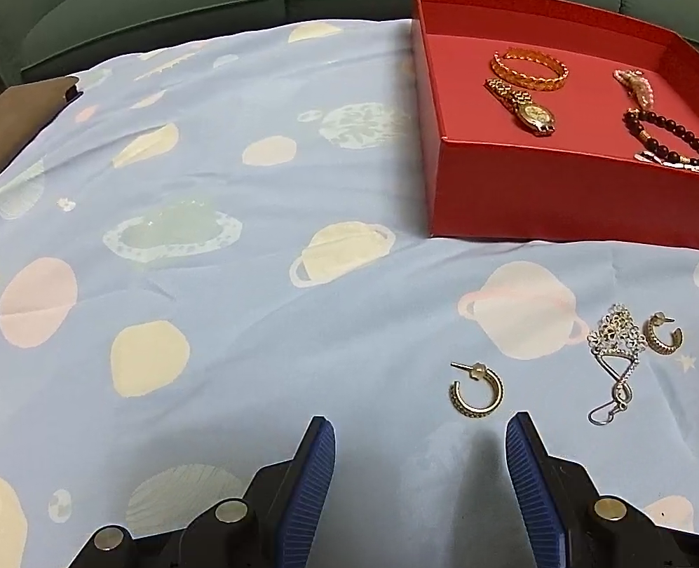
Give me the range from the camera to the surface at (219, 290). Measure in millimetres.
167 millimetres
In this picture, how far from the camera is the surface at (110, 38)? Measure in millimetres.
723 millimetres
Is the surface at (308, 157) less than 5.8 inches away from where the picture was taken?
no
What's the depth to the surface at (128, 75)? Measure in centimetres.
31.8 centimetres
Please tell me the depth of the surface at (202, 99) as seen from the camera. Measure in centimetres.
26.2 centimetres
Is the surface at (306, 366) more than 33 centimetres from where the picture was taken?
no
